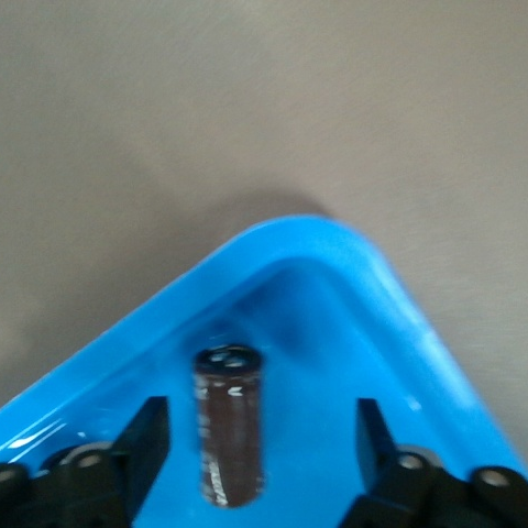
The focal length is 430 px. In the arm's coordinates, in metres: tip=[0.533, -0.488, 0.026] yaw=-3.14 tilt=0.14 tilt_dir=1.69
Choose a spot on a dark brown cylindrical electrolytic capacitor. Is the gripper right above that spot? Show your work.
Dark brown cylindrical electrolytic capacitor: pixel (227, 371)
Going straight down, the gripper lands at: (262, 425)
Error right in the picture: about -0.013 m
Error up in the picture: about 0.024 m
Picture right, in the arm's axes = (cos(yaw), sin(yaw)) = (cos(-3.14), sin(-3.14)) = (-1.000, -0.002)
Picture up, in the arm's axes = (-sin(yaw), cos(yaw)) = (0.002, -1.000)
Move = error right * picture right + error up * picture up = -0.013 * (-1.000, -0.002) + 0.024 * (0.002, -1.000) = (0.013, -0.024) m
Target = tip + move = (0.533, -0.488) + (0.013, -0.024) = (0.546, -0.512) m
Distance to move = sqrt(0.013^2 + (-0.024)^2) = 0.027 m
Lined up (within 0.02 m)? 0.027 >= 0.02, so no
